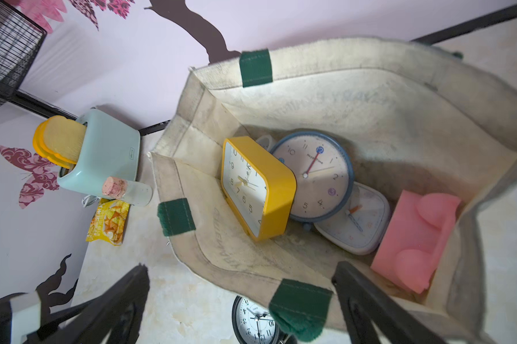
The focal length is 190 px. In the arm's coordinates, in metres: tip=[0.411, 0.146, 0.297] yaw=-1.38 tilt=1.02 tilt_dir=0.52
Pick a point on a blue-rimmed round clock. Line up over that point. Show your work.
Blue-rimmed round clock: pixel (309, 152)
Spot straight below the gripper: (291, 274)
Error right in the image ≈ 0.021 m
Error up in the image ≈ 0.153 m
Image right, in the arm's axes = (cos(yaw), sin(yaw)) = (cos(-1.38), sin(-1.38)) = (0.190, -0.982)
Image up, in the arm's axes = (-sin(yaw), cos(yaw)) = (0.982, 0.190)
Move = error right × image right + error up × image up = 0.021 × (0.190, -0.982) + 0.153 × (0.982, 0.190) = (0.154, 0.008) m
Target = tip + move = (0.411, 0.146) + (0.154, 0.008) = (0.565, 0.154) m
Length of the move = √(0.154² + 0.008²) = 0.154 m
Lined up before the move (within 0.02 m)? 0.154 ≥ 0.02, so no
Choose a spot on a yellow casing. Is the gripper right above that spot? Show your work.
Yellow casing: pixel (278, 177)
Spot straight below the gripper: (291, 274)
Error right in the image ≈ -0.013 m
Error up in the image ≈ 0.098 m
Image right, in the arm's axes = (cos(yaw), sin(yaw)) = (cos(-1.38), sin(-1.38)) = (0.190, -0.982)
Image up, in the arm's axes = (-sin(yaw), cos(yaw)) = (0.982, 0.190)
Move = error right × image right + error up × image up = -0.013 × (0.190, -0.982) + 0.098 × (0.982, 0.190) = (0.094, 0.031) m
Target = tip + move = (0.411, 0.146) + (0.094, 0.031) = (0.505, 0.177) m
Length of the move = √(0.094² + 0.031²) = 0.099 m
Lined up (within 0.02 m)? 0.099 ≥ 0.02, so no
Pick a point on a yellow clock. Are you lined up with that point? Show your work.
Yellow clock: pixel (259, 182)
Spot straight below the gripper: (291, 274)
Error right in the image ≈ -0.039 m
Error up in the image ≈ 0.098 m
Image right, in the arm's axes = (cos(yaw), sin(yaw)) = (cos(-1.38), sin(-1.38)) = (0.190, -0.982)
Image up, in the arm's axes = (-sin(yaw), cos(yaw)) = (0.982, 0.190)
Move = error right × image right + error up × image up = -0.039 × (0.190, -0.982) + 0.098 × (0.982, 0.190) = (0.089, 0.057) m
Target = tip + move = (0.411, 0.146) + (0.089, 0.057) = (0.500, 0.203) m
Length of the move = √(0.089² + 0.057²) = 0.106 m
Lined up (within 0.02 m)? 0.106 ≥ 0.02, so no
